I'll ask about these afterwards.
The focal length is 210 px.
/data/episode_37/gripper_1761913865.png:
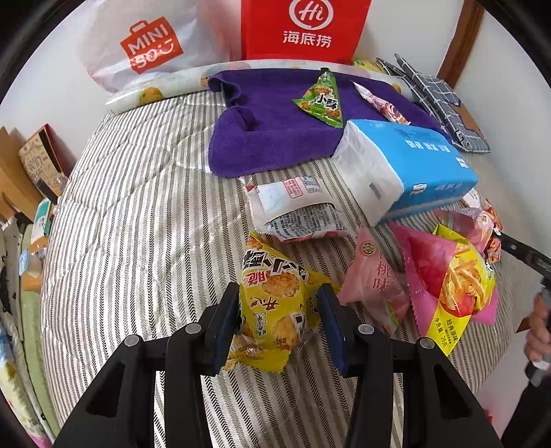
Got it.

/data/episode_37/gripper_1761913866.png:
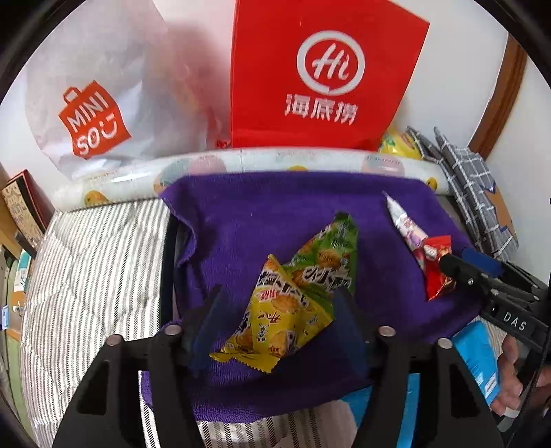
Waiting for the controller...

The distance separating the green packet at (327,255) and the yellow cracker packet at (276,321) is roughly 2.5 inches.
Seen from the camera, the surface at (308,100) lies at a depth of 8.7 inches.
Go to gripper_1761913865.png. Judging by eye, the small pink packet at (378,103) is 10.7 inches from the camera.
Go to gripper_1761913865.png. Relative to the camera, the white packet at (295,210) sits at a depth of 6.0 inches.
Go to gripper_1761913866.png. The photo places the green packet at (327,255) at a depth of 6.0 inches.
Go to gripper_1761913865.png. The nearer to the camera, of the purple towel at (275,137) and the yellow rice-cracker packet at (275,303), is the yellow rice-cracker packet.
